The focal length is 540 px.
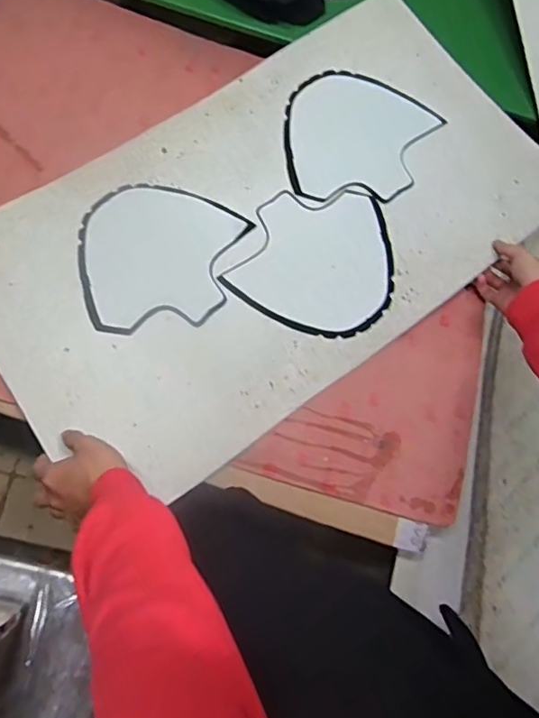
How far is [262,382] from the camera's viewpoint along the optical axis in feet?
2.173

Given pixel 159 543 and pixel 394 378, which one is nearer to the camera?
pixel 159 543

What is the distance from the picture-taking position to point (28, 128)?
2.171ft

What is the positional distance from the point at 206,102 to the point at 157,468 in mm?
475

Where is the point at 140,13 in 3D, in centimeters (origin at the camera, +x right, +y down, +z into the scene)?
(-19.0, -50.3, 70.6)

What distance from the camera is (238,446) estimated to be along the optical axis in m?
0.649

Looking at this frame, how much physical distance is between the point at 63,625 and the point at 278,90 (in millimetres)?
640

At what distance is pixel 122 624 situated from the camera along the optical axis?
0.376 meters

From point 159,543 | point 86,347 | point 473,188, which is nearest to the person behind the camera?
point 159,543

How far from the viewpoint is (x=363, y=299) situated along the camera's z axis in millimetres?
681

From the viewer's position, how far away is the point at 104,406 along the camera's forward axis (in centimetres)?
62.2

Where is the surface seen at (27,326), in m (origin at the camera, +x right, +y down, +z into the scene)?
(-0.279, -0.041, 0.620)

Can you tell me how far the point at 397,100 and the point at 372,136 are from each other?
70 mm

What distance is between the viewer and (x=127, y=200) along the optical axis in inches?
26.31

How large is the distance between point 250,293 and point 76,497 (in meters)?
0.300

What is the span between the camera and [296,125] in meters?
0.696

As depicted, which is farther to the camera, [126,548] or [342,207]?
[342,207]

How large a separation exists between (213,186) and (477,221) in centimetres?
34.7

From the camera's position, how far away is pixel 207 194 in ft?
2.227

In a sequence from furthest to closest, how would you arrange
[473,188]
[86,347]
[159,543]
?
[473,188], [86,347], [159,543]

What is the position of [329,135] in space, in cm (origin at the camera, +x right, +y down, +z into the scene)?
(8.1, -30.3, 69.4)

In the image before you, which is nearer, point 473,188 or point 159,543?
point 159,543

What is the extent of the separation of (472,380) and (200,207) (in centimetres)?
40.2
